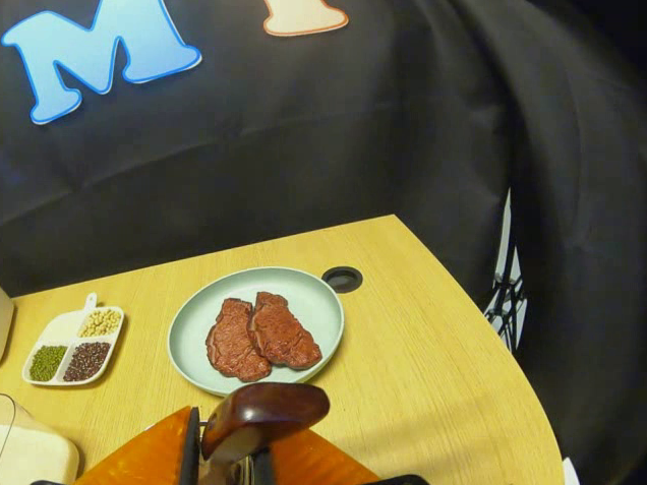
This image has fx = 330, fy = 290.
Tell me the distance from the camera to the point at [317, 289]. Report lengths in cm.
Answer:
36.3 centimeters
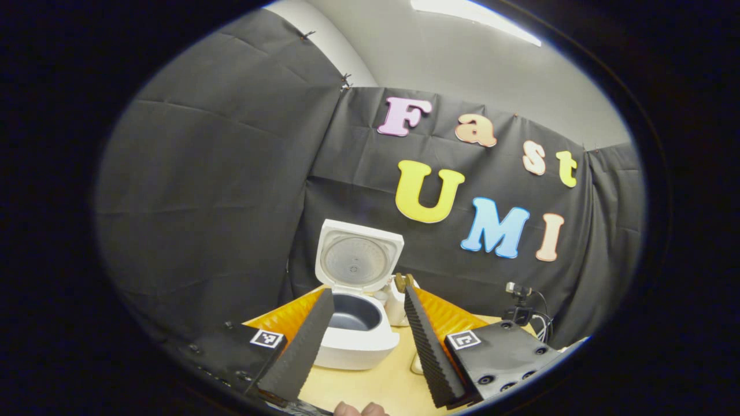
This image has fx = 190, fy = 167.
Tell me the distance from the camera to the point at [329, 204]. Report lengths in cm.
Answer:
111.7 centimeters
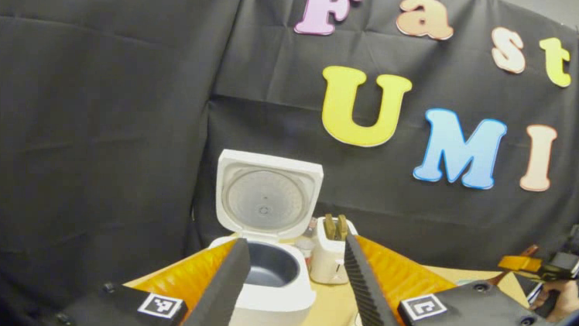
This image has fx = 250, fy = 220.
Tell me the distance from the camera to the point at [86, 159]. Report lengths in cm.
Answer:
64.3 centimeters
